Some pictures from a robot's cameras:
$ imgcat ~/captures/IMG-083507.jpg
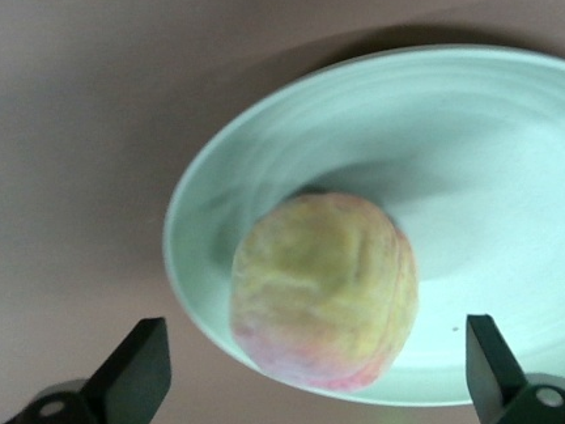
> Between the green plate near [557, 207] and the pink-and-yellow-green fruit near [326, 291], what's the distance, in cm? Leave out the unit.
10.6
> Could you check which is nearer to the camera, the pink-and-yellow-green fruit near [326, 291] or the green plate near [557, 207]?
pink-and-yellow-green fruit
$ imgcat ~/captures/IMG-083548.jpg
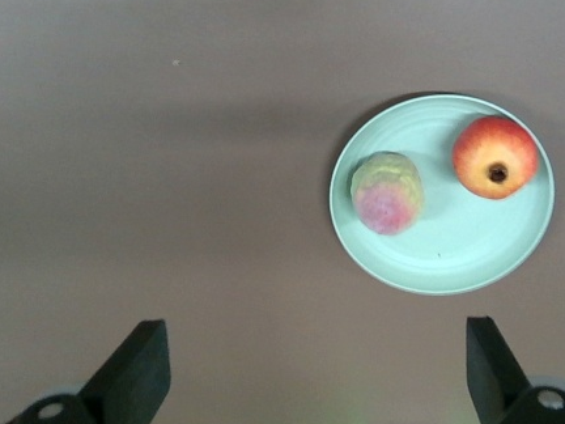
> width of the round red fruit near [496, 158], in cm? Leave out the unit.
7.3
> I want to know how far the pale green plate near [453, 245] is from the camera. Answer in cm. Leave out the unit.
55.9
